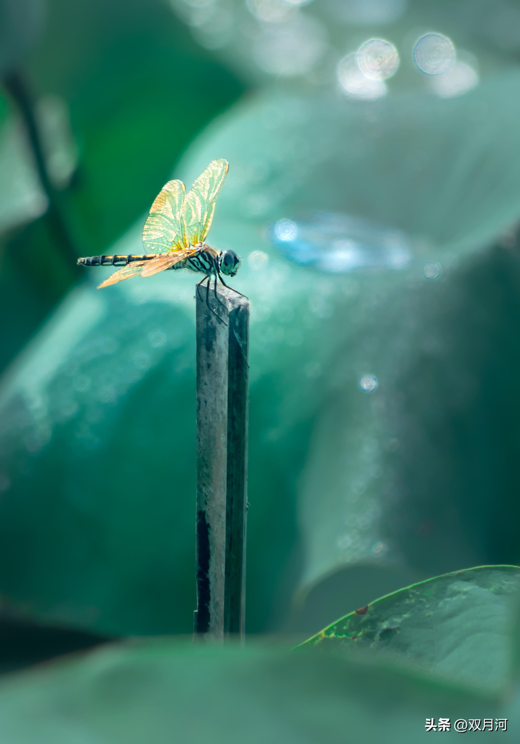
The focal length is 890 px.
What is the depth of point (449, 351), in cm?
33.8
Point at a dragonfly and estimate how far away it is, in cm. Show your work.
Location: (179, 234)
Edge pixels: (98, 289), (228, 168)
Span in pixels = √((228 − 98)² + (289 − 168)²) = 178 px
True span ≈ 4.8 cm
Depth = focal length × true span / span in pixels = 890 × 4.8 / 178 = 24.0 cm
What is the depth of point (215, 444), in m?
0.214
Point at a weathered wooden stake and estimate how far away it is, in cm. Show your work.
Location: (221, 462)
Edge pixels: (221, 286), (221, 638)
Span in pixels = 638 − 286 = 352 px
True span ≈ 8.4 cm
Depth = focal length × true span / span in pixels = 890 × 8.4 / 352 = 21.2 cm
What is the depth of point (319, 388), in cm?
33.6
